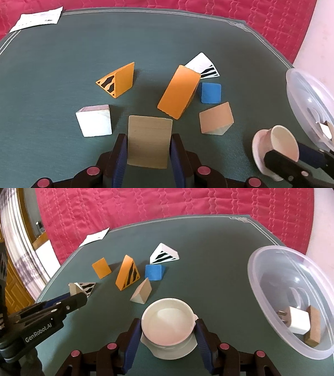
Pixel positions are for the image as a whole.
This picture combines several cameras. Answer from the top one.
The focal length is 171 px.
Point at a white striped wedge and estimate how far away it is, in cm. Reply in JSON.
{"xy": [203, 67], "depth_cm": 24.2}
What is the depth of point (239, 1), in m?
0.492
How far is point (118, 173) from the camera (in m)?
0.084
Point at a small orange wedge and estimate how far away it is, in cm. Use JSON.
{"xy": [118, 83], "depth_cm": 19.4}
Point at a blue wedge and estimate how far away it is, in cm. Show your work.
Position in the image: (210, 92)
Edges: (209, 103), (210, 82)
Apparent span = sqrt((210 - 209)^2 + (103 - 82)^2) = 21 px
True span ≈ 2.8 cm
Distance = focal length * true span / apparent span = 171 * 2.8 / 21 = 22.8 cm
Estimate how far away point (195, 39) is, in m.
0.358
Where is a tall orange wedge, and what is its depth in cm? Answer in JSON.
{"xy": [178, 92], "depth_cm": 19.6}
